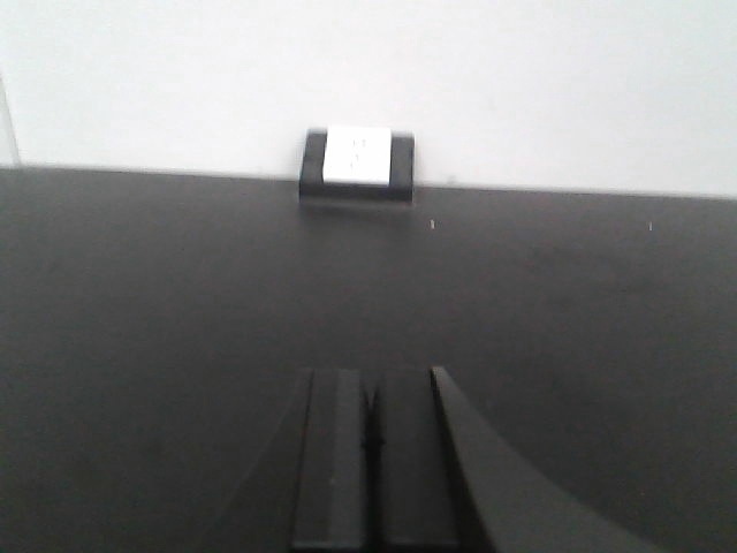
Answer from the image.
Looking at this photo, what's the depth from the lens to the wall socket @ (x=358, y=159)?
74.3 centimeters
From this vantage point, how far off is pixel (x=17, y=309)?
47.5 centimeters
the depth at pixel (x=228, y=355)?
43.0 centimeters
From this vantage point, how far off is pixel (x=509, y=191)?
79.8 centimeters
